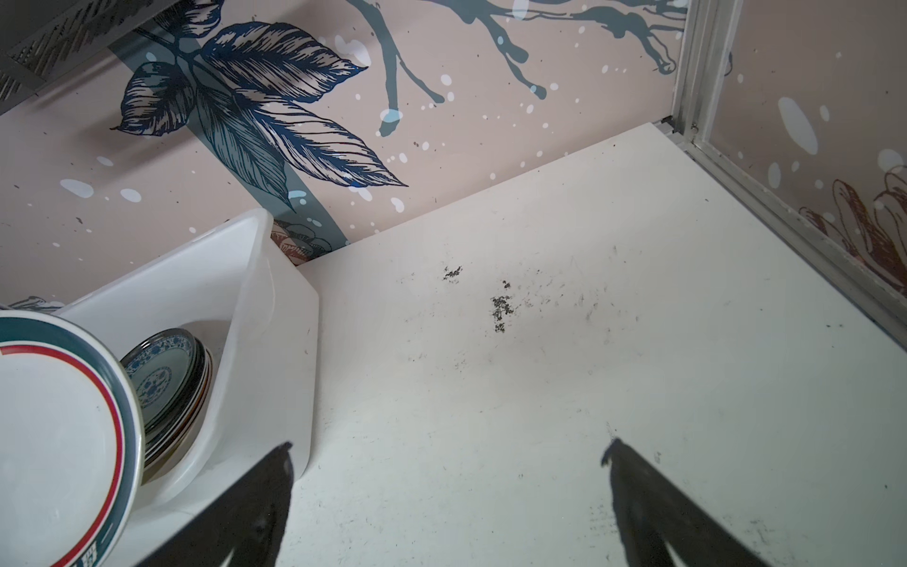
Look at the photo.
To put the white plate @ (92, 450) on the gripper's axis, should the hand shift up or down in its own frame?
It's down.
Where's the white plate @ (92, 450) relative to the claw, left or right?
From what I can see, left.
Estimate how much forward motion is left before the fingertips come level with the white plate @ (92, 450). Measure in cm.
8.2 cm from the fingertips.
